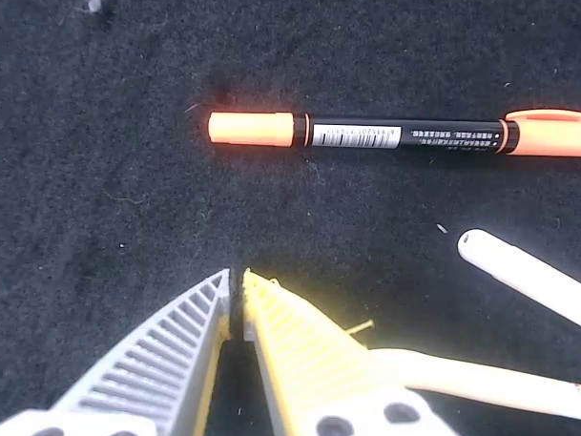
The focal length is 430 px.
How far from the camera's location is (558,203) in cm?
15.9

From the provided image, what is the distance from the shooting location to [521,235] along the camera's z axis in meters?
0.157

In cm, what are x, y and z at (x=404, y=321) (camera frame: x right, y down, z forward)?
(4.0, 3.6, 15.2)

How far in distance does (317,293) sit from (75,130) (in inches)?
4.11

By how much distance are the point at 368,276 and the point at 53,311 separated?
0.110m

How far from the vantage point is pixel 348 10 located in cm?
16.1

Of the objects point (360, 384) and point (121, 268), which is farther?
point (121, 268)

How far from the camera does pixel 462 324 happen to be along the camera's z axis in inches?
6.03

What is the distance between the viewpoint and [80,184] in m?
0.154

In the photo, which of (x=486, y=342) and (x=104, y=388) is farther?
(x=486, y=342)

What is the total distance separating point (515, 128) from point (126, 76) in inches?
5.49

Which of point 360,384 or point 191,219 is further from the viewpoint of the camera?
point 191,219

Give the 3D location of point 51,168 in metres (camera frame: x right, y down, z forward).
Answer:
(-0.086, -0.018, 0.154)

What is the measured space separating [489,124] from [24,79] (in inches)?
6.54

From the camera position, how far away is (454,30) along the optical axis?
0.534 ft

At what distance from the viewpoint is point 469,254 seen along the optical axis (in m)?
0.153

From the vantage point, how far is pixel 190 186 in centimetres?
15.4
